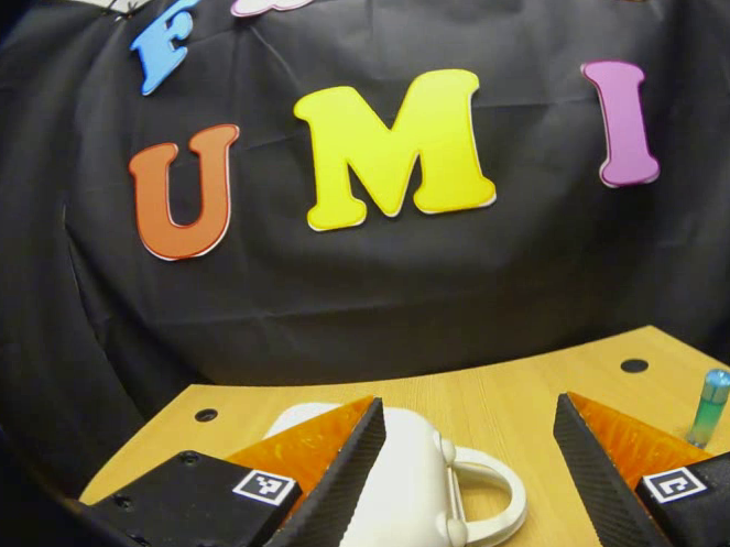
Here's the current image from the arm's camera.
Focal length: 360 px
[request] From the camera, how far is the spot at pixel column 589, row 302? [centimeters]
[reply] It's about 57 cm away.
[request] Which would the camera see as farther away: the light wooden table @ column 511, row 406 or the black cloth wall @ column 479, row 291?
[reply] It's the black cloth wall.
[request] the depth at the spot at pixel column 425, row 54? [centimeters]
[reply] Looks like 54 cm.
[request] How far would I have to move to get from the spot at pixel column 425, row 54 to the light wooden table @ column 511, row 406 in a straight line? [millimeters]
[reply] 719 mm or so.
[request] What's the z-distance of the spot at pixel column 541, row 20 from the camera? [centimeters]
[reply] Somewhere near 47 cm.
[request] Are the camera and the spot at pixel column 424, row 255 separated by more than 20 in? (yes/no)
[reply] yes
